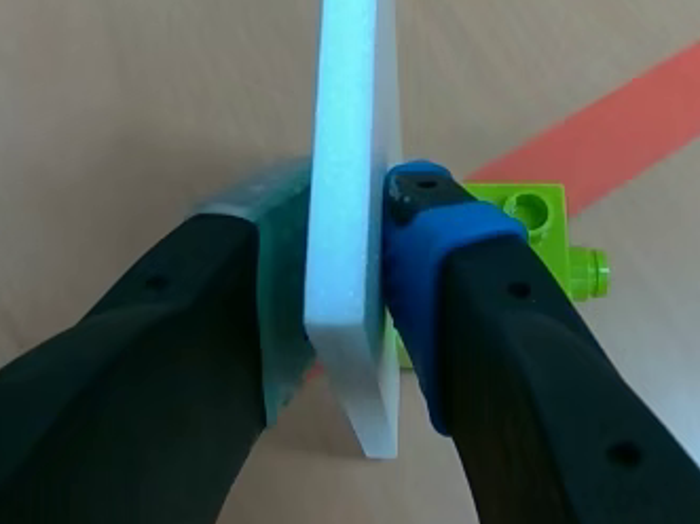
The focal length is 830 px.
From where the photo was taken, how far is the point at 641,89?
0.629 ft

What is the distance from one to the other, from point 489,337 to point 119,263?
11.9 cm

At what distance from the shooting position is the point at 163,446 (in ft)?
0.288

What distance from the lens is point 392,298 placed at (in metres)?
0.108

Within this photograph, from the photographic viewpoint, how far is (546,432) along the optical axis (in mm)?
67

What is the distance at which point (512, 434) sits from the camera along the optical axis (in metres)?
0.075

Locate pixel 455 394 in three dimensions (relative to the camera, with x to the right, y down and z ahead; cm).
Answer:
(1.2, 1.5, 9.8)

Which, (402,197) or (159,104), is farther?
(159,104)

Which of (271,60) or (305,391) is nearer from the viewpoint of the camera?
(305,391)

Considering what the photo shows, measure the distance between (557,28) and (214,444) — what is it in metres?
0.142

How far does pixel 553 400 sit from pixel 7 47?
0.575 feet

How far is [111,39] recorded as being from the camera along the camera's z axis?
200 mm

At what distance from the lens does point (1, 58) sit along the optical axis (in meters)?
0.200

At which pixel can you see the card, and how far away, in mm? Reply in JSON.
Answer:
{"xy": [356, 75], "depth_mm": 89}

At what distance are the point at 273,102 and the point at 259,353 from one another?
9.8cm

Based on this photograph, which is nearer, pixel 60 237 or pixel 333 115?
pixel 333 115

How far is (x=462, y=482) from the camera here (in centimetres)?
16.7

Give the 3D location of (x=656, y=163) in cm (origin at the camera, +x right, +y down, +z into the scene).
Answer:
(7.1, -2.3, 18.5)
